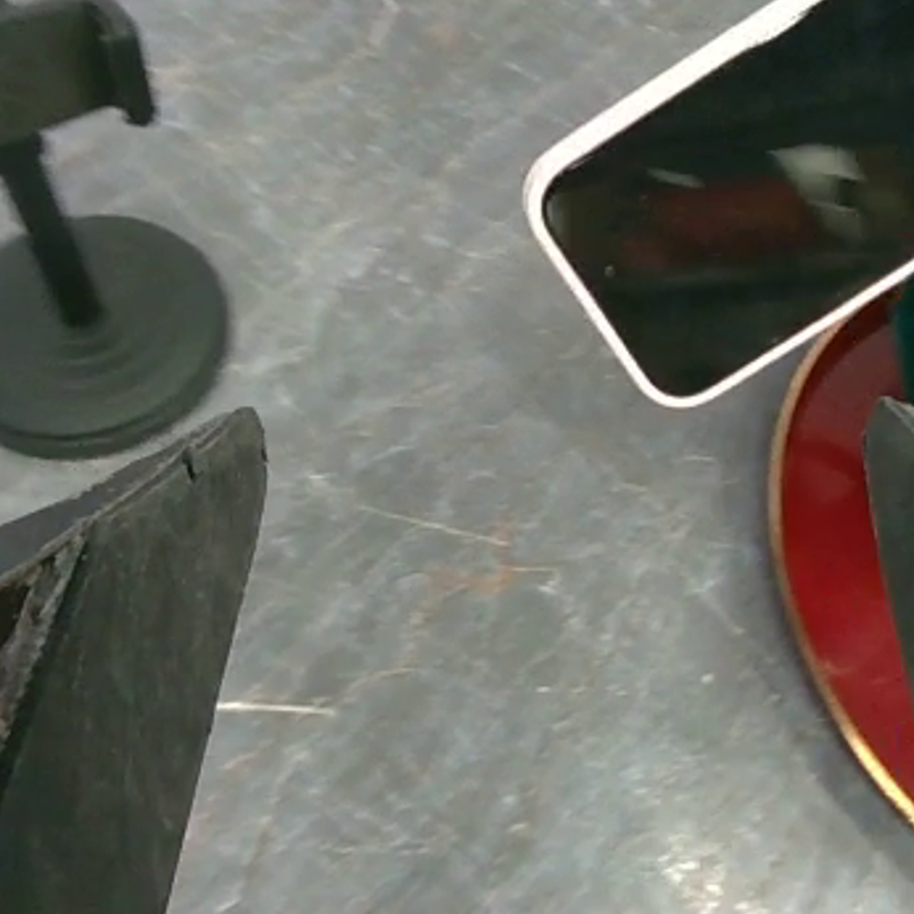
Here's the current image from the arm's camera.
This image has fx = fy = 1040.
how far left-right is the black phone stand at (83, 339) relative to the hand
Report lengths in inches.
left: 7.7
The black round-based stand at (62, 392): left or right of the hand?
left
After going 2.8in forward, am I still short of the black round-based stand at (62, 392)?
yes
